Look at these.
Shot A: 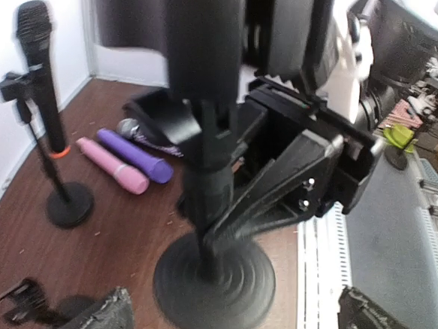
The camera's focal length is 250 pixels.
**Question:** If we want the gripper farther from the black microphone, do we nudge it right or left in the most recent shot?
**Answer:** right

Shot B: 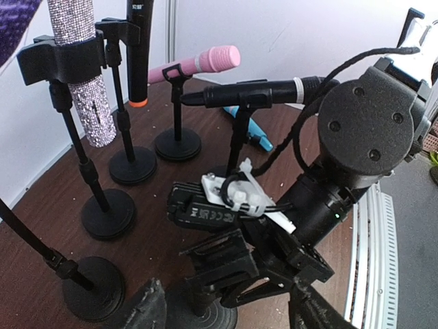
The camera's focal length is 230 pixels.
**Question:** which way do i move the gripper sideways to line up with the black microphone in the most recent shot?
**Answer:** left

